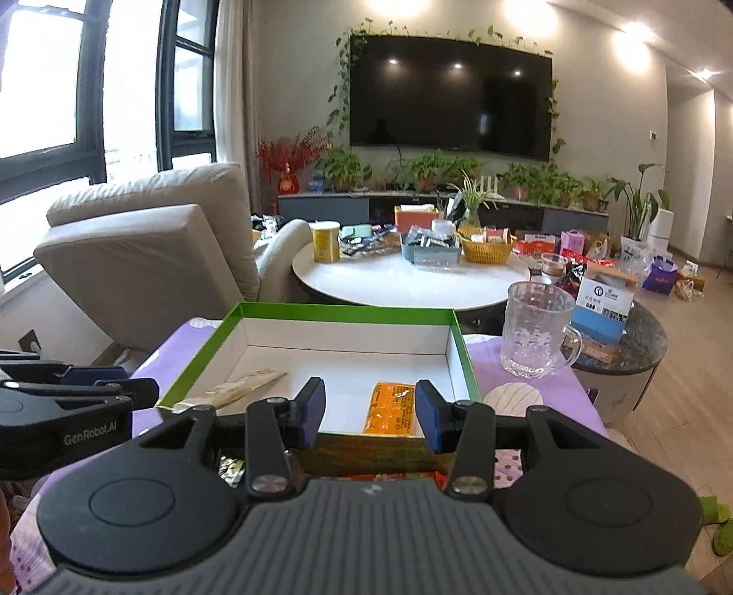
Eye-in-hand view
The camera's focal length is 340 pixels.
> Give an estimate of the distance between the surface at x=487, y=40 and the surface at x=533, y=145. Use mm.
937 mm
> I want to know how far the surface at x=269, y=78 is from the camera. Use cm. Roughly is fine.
214 cm
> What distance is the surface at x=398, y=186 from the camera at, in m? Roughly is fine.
2.46 m
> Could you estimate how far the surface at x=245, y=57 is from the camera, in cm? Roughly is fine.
189 cm
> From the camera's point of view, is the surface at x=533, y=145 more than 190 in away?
nope
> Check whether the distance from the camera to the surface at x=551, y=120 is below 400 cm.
yep
